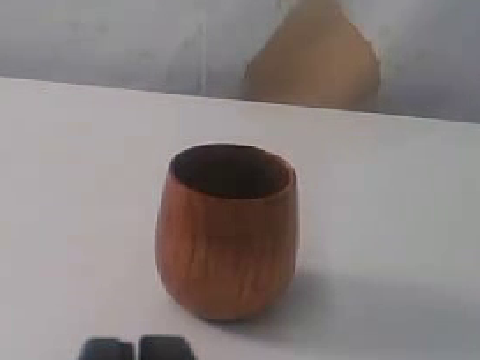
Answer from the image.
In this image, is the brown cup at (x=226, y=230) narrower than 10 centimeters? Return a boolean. True
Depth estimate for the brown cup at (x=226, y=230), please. The depth is 42.3 centimeters.
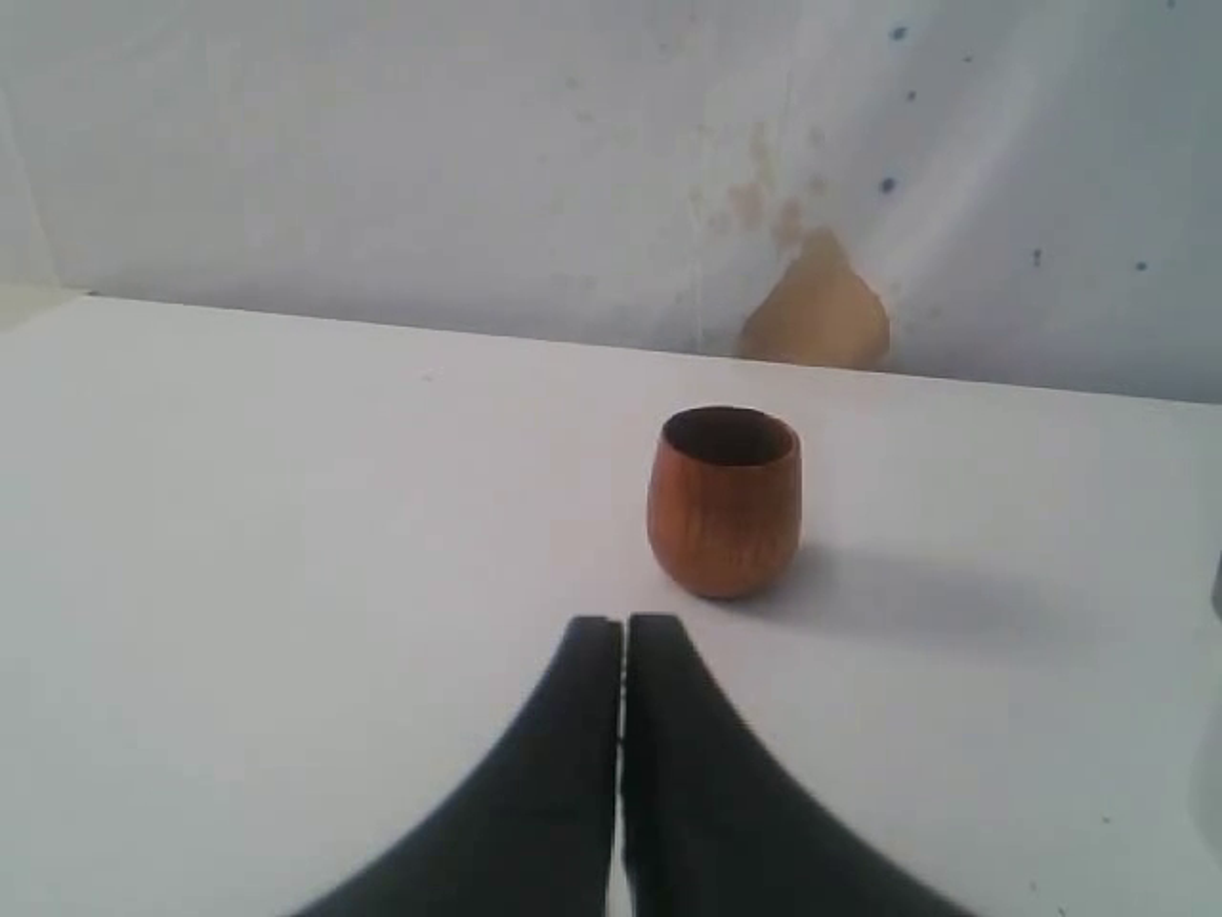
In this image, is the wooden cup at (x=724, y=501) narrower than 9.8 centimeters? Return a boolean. True
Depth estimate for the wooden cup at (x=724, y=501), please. The depth is 42.4 centimeters.
